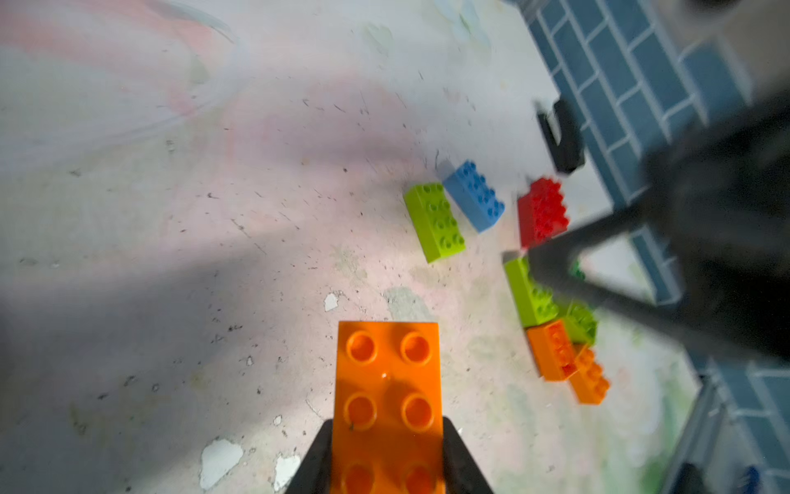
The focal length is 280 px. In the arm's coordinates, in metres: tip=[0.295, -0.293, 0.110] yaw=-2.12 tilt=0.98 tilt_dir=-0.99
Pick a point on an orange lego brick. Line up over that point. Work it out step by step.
Orange lego brick: pixel (386, 385)
Going straight down, the gripper lands at: (386, 421)
Offset right in the picture: about -0.010 m
Offset up in the picture: about 0.010 m
Picture right, in the arm's axes = (cos(yaw), sin(yaw)) = (cos(-2.12), sin(-2.12)) = (-0.522, -0.853)
Picture up, in the arm's axes = (-sin(yaw), cos(yaw)) = (0.853, -0.522)
Move = offset right * picture right + offset up * picture up = -0.010 * (-0.522, -0.853) + 0.010 * (0.853, -0.522) = (0.014, 0.003) m
New position = tip + move = (0.295, -0.293) + (0.014, 0.003) = (0.309, -0.290) m
Length of the move = sqrt(0.014^2 + 0.003^2) = 0.014 m
Lined up before the move (within 0.02 m)? 0.014 < 0.02, so yes
